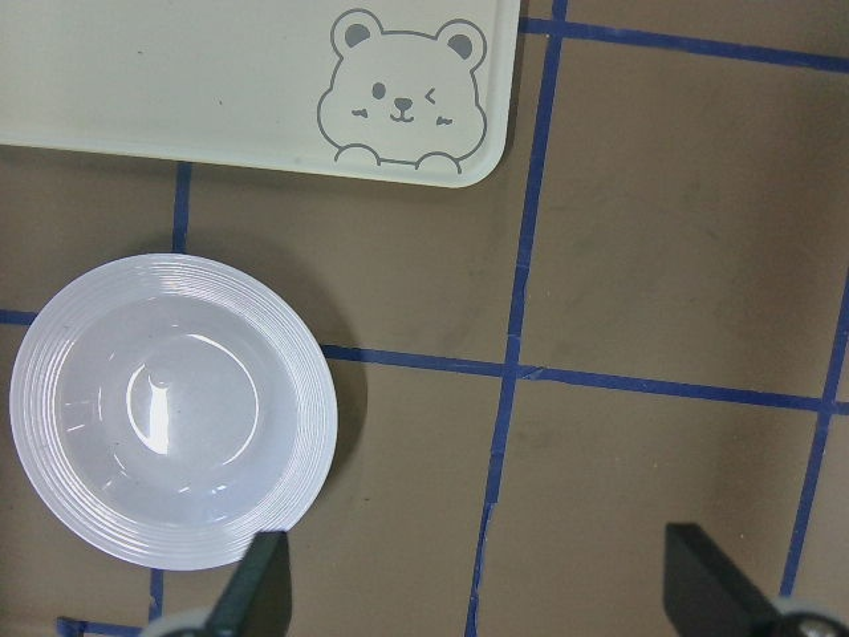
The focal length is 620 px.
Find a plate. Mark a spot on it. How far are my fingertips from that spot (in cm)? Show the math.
Where the fingertips would meet: at (472, 540), depth: about 16.0 cm
Plate: at (171, 410), depth: about 44.6 cm
Forward = object depth - fingertip depth = 44.6 - 16.0 = 28.6 cm
Right of the fingertips: about -19.6 cm
Down from the fingertips: about 0.9 cm
Straight-line distance = sqrt(forward^2 + right^2 + down^2) = sqrt(28.6^2 + (-19.6)^2 + 0.9^2) = 34.7 cm
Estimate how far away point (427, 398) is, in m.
0.453
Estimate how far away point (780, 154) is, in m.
0.428
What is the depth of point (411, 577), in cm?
47.3
